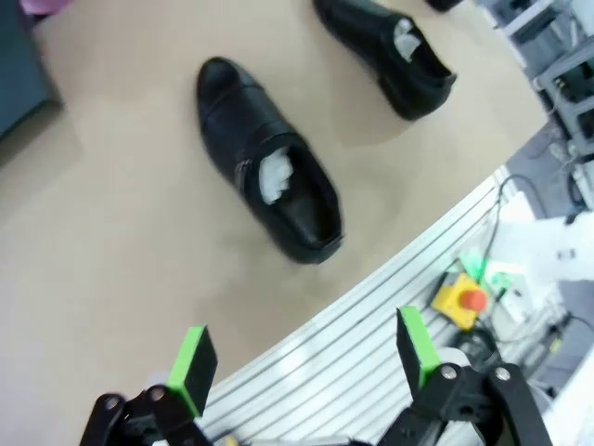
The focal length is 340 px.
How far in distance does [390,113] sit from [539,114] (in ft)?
1.197

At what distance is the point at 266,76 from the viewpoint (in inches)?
16.19

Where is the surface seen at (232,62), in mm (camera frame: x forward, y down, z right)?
(376, -204, -81)

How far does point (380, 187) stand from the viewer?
1.410 ft

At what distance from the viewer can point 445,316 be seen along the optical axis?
587 millimetres

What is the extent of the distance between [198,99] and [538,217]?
6.211ft

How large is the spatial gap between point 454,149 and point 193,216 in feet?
1.250

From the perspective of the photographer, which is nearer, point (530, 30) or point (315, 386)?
point (315, 386)

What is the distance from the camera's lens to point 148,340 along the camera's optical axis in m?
0.353

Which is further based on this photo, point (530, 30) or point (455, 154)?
point (530, 30)

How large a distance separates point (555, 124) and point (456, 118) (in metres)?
1.977

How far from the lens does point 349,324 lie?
54.6cm

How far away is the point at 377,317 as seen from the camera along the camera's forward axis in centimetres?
55.7

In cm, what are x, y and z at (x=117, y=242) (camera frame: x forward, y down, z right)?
(35.6, 1.6, -21.2)

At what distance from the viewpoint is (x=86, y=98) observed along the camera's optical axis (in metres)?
0.358

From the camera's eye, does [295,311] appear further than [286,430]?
No

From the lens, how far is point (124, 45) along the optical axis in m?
0.373
